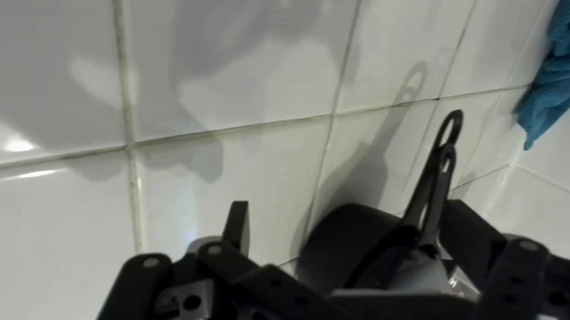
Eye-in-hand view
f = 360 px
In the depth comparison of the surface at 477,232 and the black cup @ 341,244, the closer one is the surface at 477,232.
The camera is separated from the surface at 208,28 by 5.4 inches.
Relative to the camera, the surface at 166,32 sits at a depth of 5.1 inches.
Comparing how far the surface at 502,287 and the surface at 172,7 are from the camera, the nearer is the surface at 502,287.
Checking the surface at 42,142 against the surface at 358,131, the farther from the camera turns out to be the surface at 358,131.
